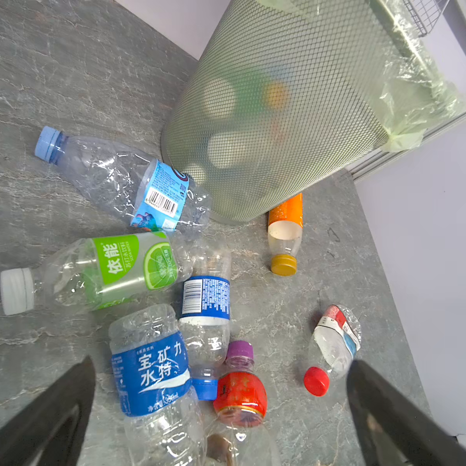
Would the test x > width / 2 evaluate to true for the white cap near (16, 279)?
no
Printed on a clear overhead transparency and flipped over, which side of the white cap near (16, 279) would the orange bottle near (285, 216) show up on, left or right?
left
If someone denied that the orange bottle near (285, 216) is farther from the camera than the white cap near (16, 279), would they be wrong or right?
wrong
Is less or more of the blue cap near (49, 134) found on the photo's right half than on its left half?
less
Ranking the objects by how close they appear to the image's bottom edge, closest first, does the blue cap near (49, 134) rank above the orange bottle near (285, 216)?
no
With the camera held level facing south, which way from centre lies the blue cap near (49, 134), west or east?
east
